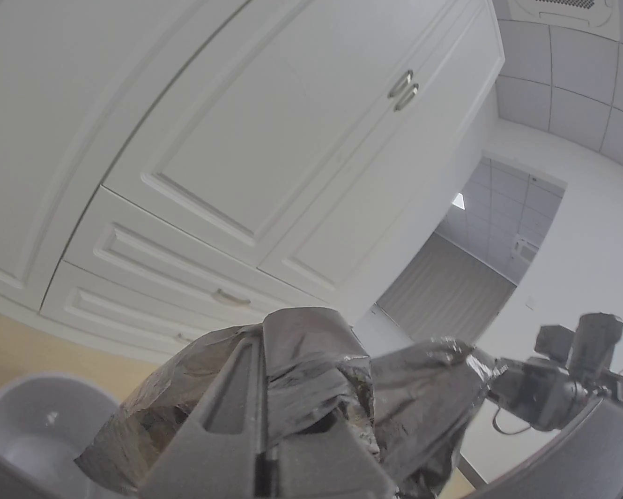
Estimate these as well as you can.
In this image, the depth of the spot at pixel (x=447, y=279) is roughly 5.91 metres.
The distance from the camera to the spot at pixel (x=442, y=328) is 5.54 metres.
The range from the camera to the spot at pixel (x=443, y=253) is 6.13 metres.
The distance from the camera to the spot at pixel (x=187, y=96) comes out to 0.30 metres.
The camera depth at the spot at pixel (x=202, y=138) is 0.36 metres.
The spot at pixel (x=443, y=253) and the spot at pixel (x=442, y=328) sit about 1.87 metres from each other.
